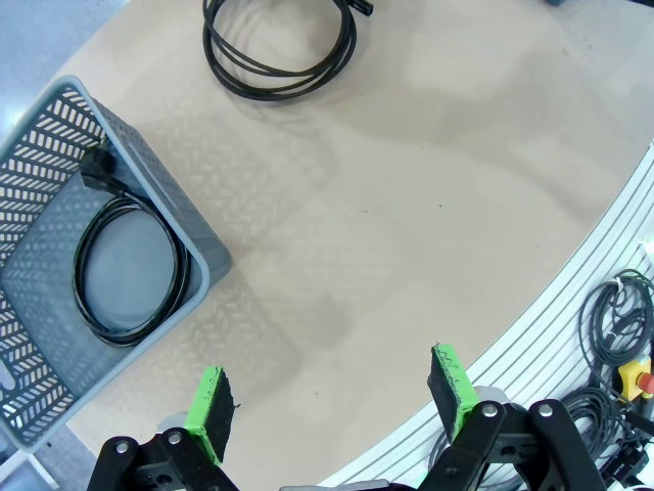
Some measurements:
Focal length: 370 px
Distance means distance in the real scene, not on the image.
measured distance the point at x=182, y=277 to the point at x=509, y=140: 38.4cm
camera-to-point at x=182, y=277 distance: 35.3cm
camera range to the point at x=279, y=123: 35.9cm
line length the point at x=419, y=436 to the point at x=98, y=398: 48.2cm
